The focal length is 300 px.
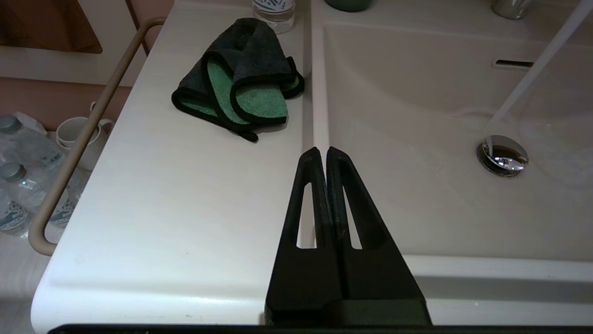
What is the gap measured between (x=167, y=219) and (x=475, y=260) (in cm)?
26.8

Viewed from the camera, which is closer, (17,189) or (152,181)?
(152,181)

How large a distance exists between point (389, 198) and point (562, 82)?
34.6 centimetres

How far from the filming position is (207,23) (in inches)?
18.44

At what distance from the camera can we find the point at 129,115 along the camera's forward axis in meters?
0.35

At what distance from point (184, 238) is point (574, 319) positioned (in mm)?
350

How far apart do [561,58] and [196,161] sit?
532 millimetres

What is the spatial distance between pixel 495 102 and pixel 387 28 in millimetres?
219

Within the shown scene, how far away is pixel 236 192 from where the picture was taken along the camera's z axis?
310mm

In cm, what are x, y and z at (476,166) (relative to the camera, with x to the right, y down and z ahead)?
(25.9, -0.7, 42.7)

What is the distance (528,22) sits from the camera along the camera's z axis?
45.2 centimetres

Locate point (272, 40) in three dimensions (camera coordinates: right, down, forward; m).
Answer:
(-0.030, -0.168, 0.383)

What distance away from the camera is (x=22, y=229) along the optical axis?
0.68 metres

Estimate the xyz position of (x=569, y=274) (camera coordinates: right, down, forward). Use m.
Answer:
(0.206, 0.078, 0.222)

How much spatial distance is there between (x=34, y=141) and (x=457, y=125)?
2.585ft

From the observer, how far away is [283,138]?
0.35 metres

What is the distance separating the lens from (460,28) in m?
0.43

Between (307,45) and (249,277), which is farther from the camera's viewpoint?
(307,45)

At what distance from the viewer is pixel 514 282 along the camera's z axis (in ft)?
0.73

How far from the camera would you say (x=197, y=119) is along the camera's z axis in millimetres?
357

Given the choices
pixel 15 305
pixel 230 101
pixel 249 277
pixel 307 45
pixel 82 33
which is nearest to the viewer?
pixel 249 277

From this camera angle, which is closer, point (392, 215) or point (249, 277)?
point (249, 277)

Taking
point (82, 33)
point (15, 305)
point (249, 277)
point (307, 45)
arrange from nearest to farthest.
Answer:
point (249, 277) → point (307, 45) → point (82, 33) → point (15, 305)
